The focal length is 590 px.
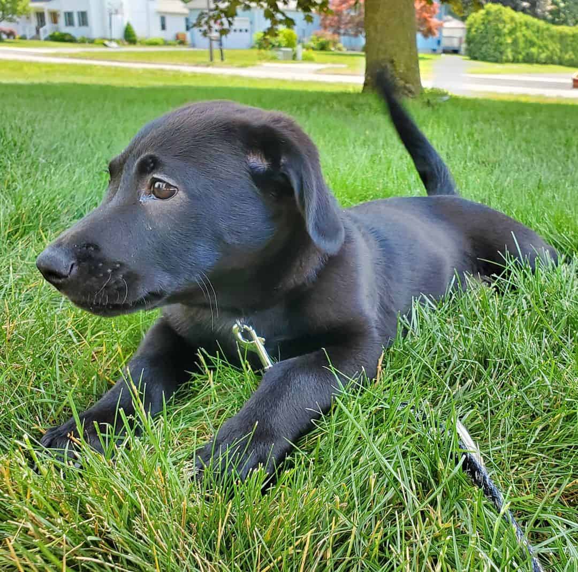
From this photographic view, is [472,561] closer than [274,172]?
Yes

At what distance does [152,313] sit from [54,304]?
1.16ft

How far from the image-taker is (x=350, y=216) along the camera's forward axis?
2162 mm

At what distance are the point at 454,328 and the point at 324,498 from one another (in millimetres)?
898

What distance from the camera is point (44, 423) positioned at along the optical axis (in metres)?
1.57

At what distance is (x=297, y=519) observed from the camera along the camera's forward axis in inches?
43.5

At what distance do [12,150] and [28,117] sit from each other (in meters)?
2.48

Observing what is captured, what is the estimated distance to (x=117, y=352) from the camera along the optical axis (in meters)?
1.89

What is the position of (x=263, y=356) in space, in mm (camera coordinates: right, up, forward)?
(-66, -185, 1544)

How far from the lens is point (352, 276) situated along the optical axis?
1.77 m

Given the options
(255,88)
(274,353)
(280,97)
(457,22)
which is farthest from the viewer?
(457,22)

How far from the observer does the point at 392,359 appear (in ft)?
5.78

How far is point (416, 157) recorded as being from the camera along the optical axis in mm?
2891

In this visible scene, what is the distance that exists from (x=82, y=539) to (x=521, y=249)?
208 cm

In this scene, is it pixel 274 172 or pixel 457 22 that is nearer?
pixel 274 172

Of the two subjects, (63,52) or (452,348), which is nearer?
(452,348)

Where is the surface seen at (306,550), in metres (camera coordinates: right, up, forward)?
(0.03, -0.46, 1.02)

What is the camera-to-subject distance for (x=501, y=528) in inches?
44.5

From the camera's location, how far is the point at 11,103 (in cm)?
798

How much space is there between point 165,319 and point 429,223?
1200mm

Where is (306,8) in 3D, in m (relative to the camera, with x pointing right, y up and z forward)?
(0.30, 4.71, 10.02)

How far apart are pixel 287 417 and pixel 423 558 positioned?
1.57 feet

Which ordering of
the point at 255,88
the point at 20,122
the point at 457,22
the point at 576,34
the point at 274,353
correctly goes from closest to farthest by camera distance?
the point at 274,353 → the point at 20,122 → the point at 255,88 → the point at 576,34 → the point at 457,22
